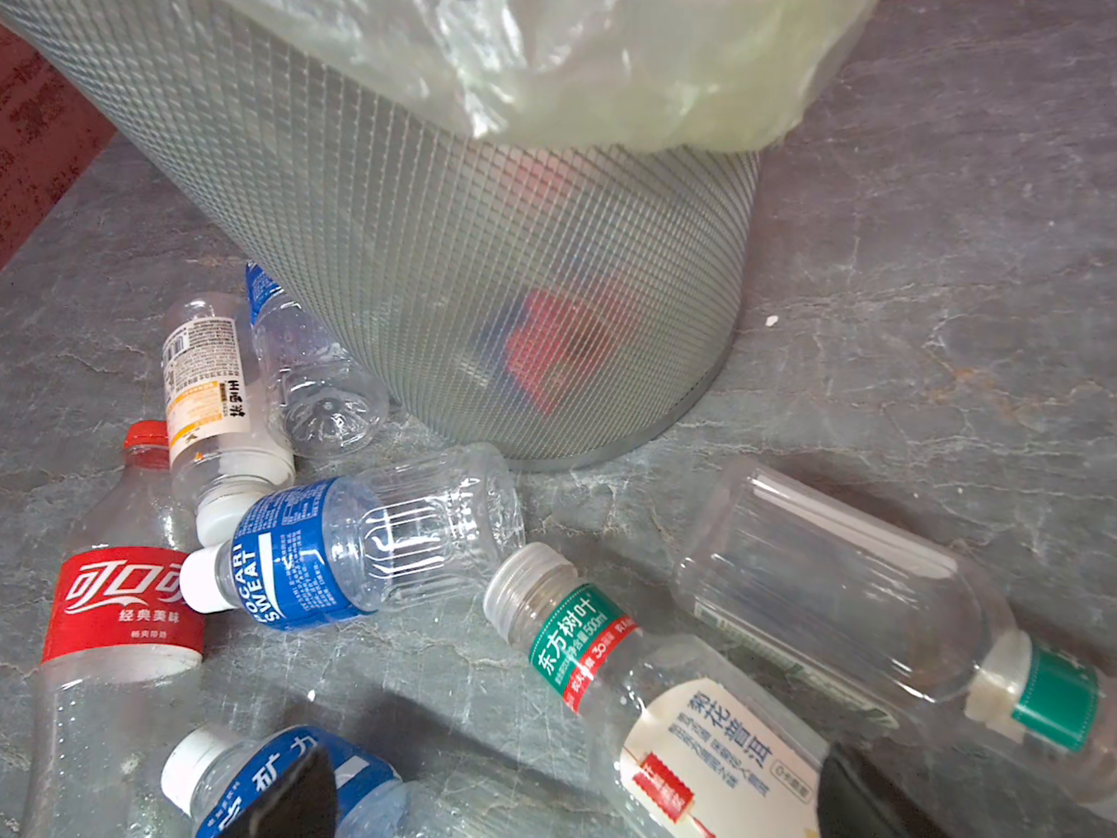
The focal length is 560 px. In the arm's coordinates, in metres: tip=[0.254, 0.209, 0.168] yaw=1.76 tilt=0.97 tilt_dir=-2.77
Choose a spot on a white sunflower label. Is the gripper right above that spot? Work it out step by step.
White sunflower label: pixel (707, 767)
Spot straight below the gripper: (639, 775)
Error right in the image ≈ 0.022 m
Error up in the image ≈ 0.002 m
Image right, in the arm's axes = (cos(yaw), sin(yaw)) = (cos(1.76), sin(1.76)) = (-0.188, 0.982)
Image up, in the arm's axes = (-sin(yaw), cos(yaw)) = (-0.982, -0.188)
Move = error right × image right + error up × image up = 0.022 × (-0.188, 0.982) + 0.002 × (-0.982, -0.188) = (-0.006, 0.021) m
New position = tip + move = (0.254, 0.209) + (-0.006, 0.021) = (0.248, 0.230) m
Length of the move = √((-0.006)² + 0.021²) = 0.022 m
Lined up (within 0.02 m)? 0.022 ≥ 0.02, so no
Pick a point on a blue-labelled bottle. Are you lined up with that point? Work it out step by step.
Blue-labelled bottle: pixel (394, 536)
Spot straight below the gripper: (639, 775)
Error right in the image ≈ -0.098 m
Error up in the image ≈ 0.085 m
Image right, in the arm's axes = (cos(yaw), sin(yaw)) = (cos(1.76), sin(1.76)) = (-0.188, 0.982)
Image up, in the arm's axes = (-sin(yaw), cos(yaw)) = (-0.982, -0.188)
Move = error right × image right + error up × image up = -0.098 × (-0.188, 0.982) + 0.085 × (-0.982, -0.188) = (-0.065, -0.112) m
New position = tip + move = (0.254, 0.209) + (-0.065, -0.112) = (0.189, 0.097) m
Length of the move = √((-0.065)² + (-0.112)²) = 0.129 m
Lined up (within 0.02 m)? 0.129 ≥ 0.02, so no
